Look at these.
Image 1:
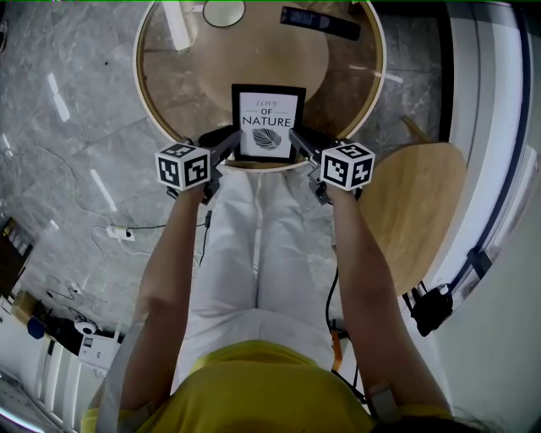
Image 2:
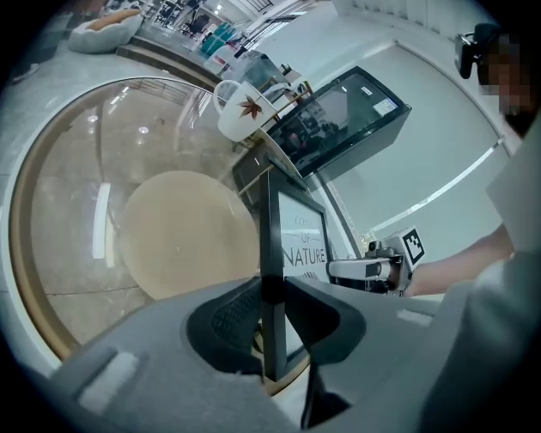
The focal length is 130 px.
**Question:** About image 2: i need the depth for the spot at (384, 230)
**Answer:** Looks like 35.3 inches.

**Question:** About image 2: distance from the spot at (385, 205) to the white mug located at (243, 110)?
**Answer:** I get 49.2 inches.

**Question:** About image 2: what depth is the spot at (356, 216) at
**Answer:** 41.0 inches from the camera.

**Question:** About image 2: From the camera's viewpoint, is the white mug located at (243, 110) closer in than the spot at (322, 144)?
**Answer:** Yes.

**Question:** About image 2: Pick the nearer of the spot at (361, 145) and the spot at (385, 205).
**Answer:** The spot at (361, 145), I think.

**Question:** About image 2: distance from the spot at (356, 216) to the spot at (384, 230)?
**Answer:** About 10.6 inches.

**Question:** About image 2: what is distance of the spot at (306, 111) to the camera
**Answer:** I'd say 22.0 inches.

